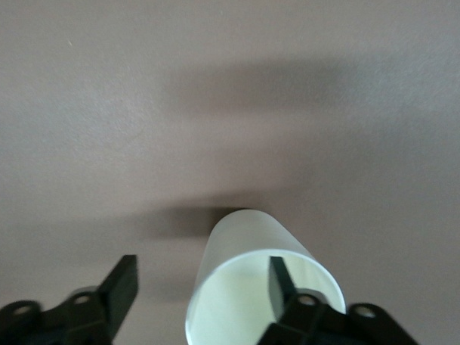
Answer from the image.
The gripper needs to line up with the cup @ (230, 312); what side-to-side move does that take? right: 1.7 cm
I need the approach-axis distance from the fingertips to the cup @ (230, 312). 1.8 cm
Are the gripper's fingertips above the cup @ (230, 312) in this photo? yes
